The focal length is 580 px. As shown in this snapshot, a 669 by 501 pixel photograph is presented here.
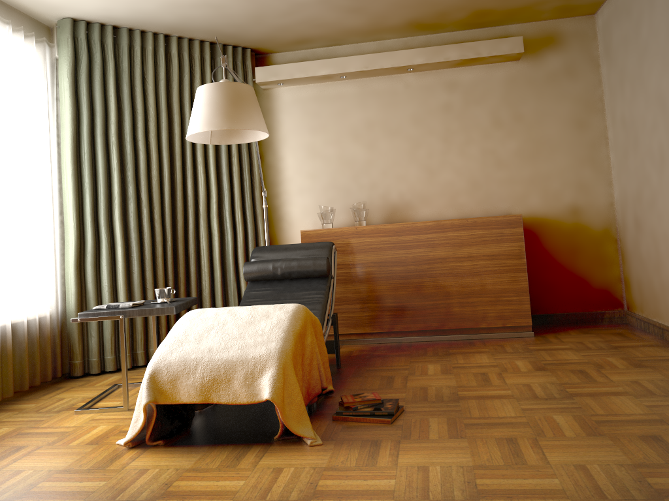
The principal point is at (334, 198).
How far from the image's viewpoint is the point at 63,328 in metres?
3.89

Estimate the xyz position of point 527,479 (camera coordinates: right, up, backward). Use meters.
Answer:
(0.62, -0.91, -1.86)

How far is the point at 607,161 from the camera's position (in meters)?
4.60

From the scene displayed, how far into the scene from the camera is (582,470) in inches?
74.7

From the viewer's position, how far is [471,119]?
188 inches

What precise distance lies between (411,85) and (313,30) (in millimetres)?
945

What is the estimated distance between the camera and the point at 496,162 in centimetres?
473

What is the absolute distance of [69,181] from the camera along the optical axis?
394cm

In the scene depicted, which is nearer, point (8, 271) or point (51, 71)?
point (8, 271)

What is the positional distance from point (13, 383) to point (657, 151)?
13.7 feet

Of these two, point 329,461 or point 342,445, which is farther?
point 342,445

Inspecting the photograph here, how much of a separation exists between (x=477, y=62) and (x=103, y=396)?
3643mm

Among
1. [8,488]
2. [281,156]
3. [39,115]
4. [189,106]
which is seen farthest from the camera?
[281,156]

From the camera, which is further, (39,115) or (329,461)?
(39,115)

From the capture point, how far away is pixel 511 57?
182 inches

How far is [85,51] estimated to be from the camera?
4.05 meters

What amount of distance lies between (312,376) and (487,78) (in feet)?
10.1

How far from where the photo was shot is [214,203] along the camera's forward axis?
4566 millimetres

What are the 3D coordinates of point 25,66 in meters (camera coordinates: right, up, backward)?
(-1.99, 0.85, -3.71)

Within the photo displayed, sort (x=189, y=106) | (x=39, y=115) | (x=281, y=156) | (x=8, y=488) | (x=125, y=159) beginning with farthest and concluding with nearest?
(x=281, y=156) > (x=189, y=106) > (x=125, y=159) > (x=39, y=115) > (x=8, y=488)

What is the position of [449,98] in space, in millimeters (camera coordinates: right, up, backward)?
(958, 835, -4819)

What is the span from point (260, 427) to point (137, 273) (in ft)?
6.36

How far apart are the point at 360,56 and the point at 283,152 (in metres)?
1.06
